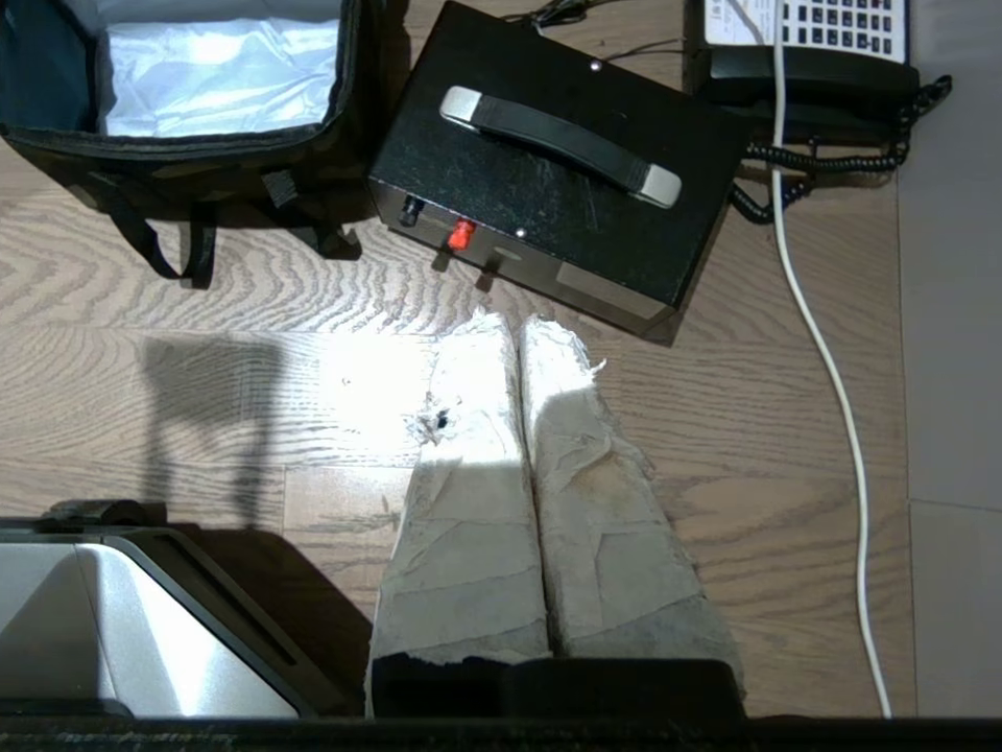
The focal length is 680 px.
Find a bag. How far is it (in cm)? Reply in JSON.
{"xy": [201, 166], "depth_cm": 55.0}
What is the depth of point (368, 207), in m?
0.688
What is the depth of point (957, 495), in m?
0.587
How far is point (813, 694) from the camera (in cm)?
64.4
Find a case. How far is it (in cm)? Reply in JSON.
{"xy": [557, 197], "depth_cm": 53.7}
